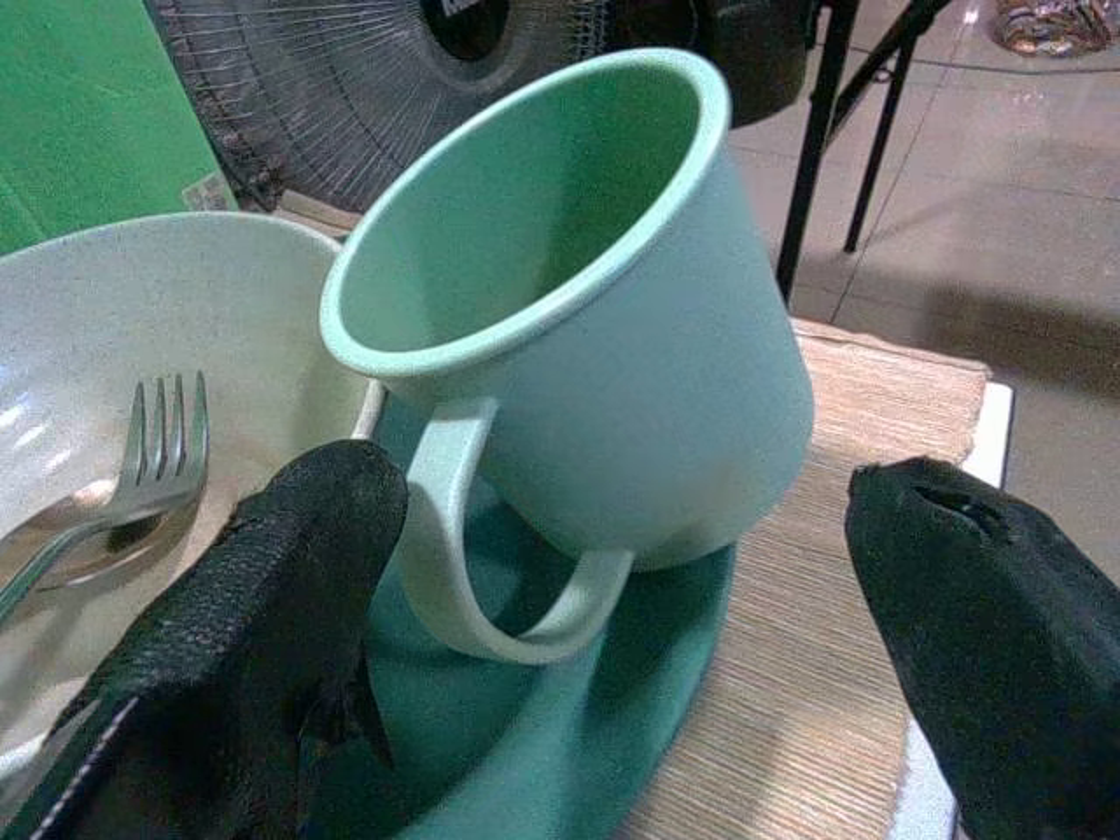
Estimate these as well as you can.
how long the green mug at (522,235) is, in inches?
3.9 in.

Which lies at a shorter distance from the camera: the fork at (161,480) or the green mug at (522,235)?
The green mug.

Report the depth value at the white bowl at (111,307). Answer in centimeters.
19.5 cm.

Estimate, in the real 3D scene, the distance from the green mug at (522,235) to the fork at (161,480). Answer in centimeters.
12.2 cm.

